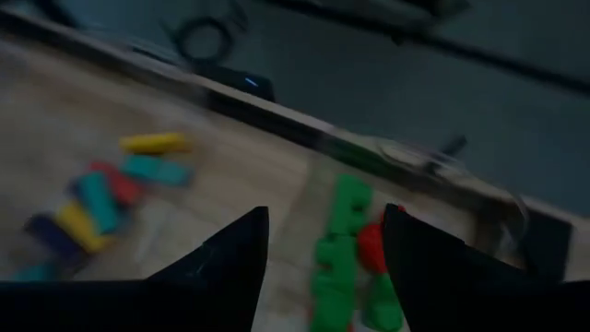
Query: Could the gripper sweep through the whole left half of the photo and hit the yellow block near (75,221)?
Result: Yes
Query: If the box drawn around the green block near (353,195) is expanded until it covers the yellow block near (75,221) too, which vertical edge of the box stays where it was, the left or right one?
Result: Right
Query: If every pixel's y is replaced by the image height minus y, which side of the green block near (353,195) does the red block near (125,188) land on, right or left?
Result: Left
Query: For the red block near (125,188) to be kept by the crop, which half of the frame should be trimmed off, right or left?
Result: Right
